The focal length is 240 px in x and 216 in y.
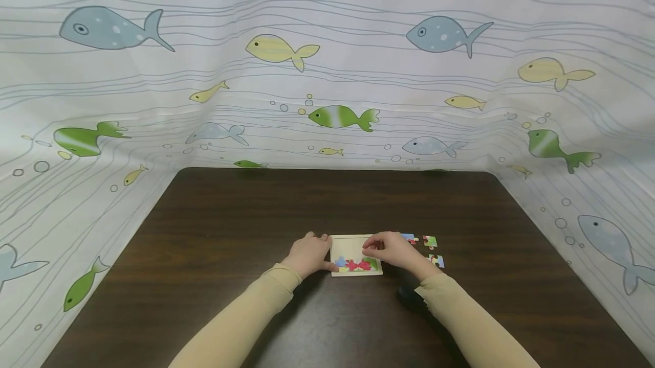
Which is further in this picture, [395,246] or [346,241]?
[346,241]

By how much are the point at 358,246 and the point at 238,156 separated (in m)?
0.450

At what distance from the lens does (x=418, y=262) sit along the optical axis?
433 millimetres

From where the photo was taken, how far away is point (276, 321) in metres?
0.442

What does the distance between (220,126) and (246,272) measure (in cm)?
40.7

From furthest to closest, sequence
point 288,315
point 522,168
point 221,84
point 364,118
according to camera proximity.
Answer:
point 522,168 > point 364,118 > point 221,84 > point 288,315

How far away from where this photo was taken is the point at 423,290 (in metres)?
0.415

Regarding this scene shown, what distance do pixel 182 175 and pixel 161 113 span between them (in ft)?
0.862

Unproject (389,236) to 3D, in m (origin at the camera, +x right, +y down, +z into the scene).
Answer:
(0.118, 0.120, 0.488)

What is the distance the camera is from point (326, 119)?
601 mm

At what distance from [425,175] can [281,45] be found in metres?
0.605

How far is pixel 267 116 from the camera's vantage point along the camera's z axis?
23.33 inches

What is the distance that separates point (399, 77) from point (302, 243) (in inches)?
17.45

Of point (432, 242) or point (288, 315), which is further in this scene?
point (432, 242)

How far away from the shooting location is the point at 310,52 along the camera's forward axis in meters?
0.473

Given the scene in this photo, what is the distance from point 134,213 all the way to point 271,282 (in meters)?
0.419

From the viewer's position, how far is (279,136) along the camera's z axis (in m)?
0.642

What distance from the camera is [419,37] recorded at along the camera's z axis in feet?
1.511

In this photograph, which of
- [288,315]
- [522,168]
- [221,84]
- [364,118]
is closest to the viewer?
[288,315]

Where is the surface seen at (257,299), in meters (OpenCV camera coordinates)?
(-0.116, 0.198, 0.366)

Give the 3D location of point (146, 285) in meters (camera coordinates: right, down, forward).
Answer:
(-0.366, 0.223, 0.468)

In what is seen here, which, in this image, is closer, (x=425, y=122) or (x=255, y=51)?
(x=255, y=51)

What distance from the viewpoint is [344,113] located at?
0.588m
